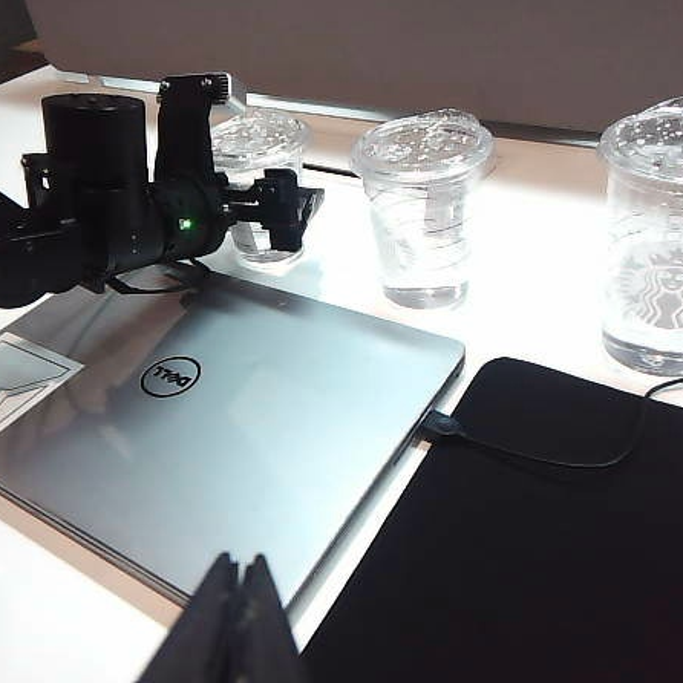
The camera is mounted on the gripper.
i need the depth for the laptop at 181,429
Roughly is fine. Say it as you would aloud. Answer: Forty-two centimetres.
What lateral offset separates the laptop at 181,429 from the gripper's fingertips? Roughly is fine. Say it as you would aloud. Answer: Seven centimetres to the left.
